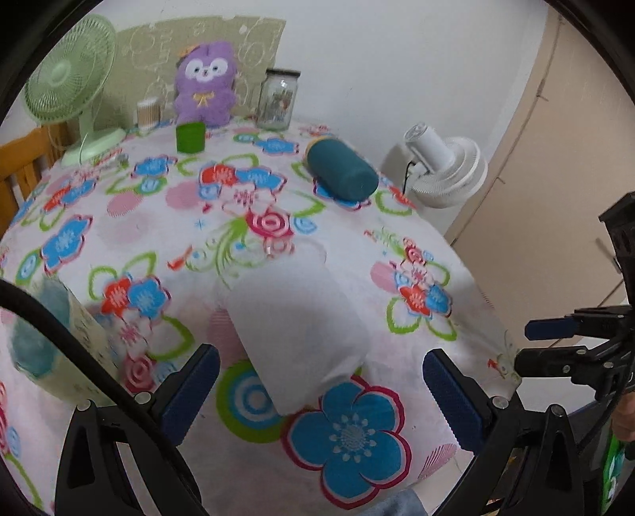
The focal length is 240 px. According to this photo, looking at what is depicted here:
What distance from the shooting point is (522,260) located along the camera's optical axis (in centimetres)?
80.9

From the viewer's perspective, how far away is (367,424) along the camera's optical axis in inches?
5.51

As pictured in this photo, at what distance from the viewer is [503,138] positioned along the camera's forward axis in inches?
30.68

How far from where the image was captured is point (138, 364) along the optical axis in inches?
4.96

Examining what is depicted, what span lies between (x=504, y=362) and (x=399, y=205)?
0.26 metres

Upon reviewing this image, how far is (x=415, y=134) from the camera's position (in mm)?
583

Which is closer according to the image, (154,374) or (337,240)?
(154,374)

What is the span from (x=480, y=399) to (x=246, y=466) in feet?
0.42

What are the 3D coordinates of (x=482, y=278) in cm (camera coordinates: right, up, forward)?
(83.2, -0.7, 104.7)

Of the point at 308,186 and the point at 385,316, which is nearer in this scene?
the point at 385,316

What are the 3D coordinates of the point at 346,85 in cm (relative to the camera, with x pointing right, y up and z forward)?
(7.6, 53.9, 52.6)

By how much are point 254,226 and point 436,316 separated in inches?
7.93

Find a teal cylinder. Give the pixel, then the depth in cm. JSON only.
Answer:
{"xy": [343, 173], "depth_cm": 27.8}

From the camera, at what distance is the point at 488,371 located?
18.6 centimetres

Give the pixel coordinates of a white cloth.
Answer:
(295,330)

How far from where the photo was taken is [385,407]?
0.15 m

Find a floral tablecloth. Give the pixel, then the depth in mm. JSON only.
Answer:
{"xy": [119, 222], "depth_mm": 197}

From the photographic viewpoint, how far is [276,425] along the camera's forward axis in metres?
0.13

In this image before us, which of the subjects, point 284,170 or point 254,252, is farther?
point 284,170

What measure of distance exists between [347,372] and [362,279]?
0.09 m
